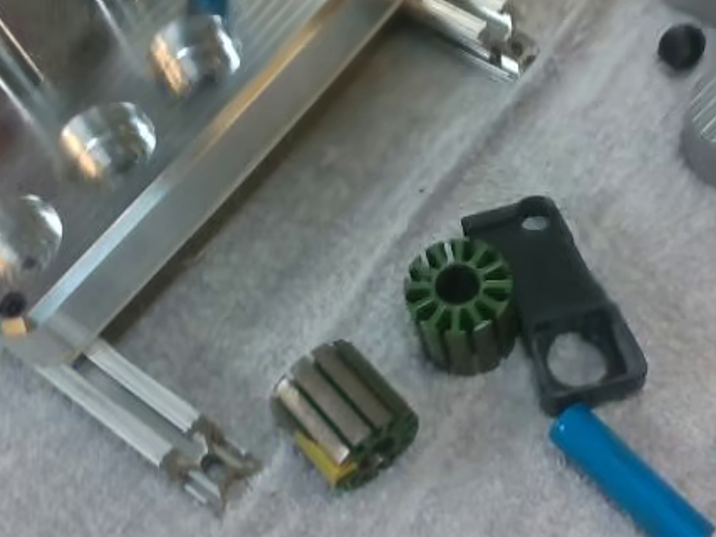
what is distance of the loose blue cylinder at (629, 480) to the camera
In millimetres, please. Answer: 350 millimetres or so.
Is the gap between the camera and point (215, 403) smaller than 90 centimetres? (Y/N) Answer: Y
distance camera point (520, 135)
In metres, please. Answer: I'd say 0.445 metres.
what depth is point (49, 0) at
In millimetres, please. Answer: The camera is 455 millimetres from point (49, 0).
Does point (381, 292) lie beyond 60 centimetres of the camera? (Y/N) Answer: N
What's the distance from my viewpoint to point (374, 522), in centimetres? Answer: Around 37.7 centimetres.
